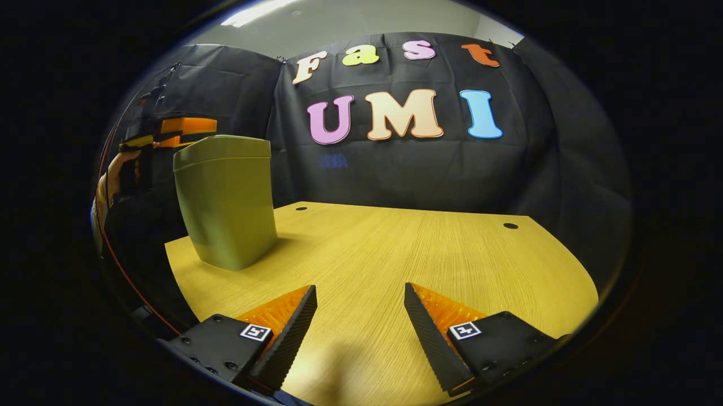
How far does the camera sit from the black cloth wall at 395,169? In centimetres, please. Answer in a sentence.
From the viewpoint of this photo, the black cloth wall at 395,169 is 79.9 cm away.
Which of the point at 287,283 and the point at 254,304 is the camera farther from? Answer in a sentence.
Of the point at 287,283 and the point at 254,304, the one sitting further away is the point at 287,283.
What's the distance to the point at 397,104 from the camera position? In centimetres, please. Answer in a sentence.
The camera is separated from the point at 397,104 by 69.5 cm.
